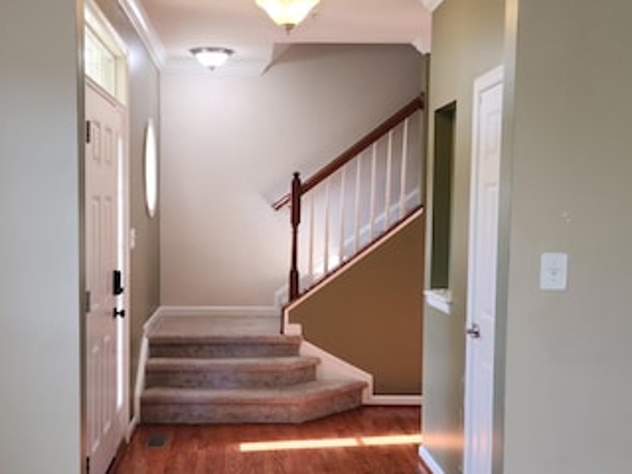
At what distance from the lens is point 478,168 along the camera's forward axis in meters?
3.60

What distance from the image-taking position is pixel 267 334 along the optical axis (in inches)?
235

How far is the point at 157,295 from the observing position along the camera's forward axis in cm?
671

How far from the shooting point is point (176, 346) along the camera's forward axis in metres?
5.75

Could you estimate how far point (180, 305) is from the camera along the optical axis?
710 cm

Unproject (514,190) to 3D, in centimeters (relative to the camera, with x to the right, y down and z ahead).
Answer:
(65, -15, 263)

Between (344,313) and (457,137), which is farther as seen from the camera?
(344,313)

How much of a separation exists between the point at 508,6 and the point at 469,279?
1.37 meters

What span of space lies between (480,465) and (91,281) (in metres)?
2.01

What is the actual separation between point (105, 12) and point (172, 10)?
963 millimetres

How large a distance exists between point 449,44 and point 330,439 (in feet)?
8.31

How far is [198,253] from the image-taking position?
7.10 metres

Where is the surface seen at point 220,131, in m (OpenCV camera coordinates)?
(-0.87, -0.95, 7.12)

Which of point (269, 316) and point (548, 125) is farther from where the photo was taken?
point (269, 316)

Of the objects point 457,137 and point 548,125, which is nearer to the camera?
point 548,125

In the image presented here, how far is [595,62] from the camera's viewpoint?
2644 millimetres

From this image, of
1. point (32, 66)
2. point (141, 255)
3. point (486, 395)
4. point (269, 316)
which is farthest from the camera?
point (269, 316)

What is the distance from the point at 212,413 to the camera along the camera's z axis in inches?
209

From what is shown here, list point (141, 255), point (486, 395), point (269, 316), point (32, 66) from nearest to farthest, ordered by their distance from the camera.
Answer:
point (32, 66)
point (486, 395)
point (141, 255)
point (269, 316)

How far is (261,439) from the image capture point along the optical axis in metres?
4.98

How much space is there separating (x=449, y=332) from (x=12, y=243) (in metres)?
2.35

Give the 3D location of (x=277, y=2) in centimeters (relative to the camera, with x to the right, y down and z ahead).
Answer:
(-20, -119, 406)

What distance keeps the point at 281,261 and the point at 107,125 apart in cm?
317
